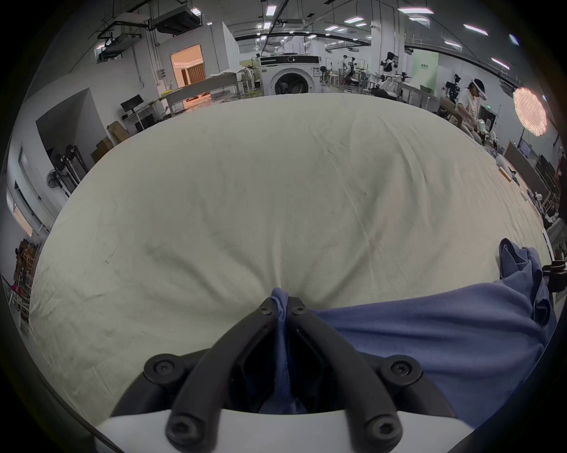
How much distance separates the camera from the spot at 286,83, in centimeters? ~134.6 centimeters
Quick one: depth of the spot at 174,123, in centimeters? ~43.9 centimeters
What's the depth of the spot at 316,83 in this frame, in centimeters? ~131.0 centimeters
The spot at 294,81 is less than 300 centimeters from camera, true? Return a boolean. True
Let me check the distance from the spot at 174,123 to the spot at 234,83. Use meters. ~1.320 meters
